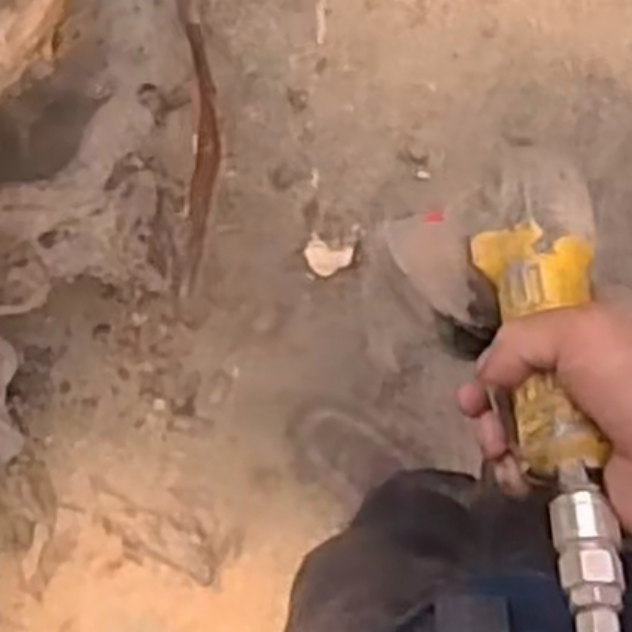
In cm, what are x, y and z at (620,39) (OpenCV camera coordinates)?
(35.1, -32.0, 129.8)

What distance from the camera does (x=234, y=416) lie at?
1.376 meters

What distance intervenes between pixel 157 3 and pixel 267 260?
345mm

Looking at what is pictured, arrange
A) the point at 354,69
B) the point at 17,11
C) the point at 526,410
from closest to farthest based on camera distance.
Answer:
the point at 526,410 → the point at 17,11 → the point at 354,69

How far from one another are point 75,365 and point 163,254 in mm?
215

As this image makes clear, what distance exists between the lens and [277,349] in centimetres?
134.7

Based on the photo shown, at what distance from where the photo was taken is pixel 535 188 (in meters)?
0.541

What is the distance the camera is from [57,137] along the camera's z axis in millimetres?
1359

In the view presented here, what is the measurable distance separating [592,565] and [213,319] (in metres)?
0.963

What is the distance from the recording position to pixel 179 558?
139.1cm

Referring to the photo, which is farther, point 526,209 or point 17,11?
point 17,11

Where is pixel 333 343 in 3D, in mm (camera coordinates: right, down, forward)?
(20, 33, 1353)

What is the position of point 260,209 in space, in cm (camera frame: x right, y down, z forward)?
(-6.9, -13.0, 134.3)

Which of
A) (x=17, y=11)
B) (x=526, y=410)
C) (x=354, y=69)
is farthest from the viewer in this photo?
(x=354, y=69)

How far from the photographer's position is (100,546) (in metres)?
1.404

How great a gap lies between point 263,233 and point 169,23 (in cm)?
28.5

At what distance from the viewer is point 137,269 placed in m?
1.256

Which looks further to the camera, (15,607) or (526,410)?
(15,607)

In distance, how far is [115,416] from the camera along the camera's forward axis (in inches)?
55.06

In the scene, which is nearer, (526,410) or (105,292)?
(526,410)

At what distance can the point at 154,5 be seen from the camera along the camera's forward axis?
1334 mm

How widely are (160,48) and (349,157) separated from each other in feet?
0.904

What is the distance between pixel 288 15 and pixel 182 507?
2.039ft
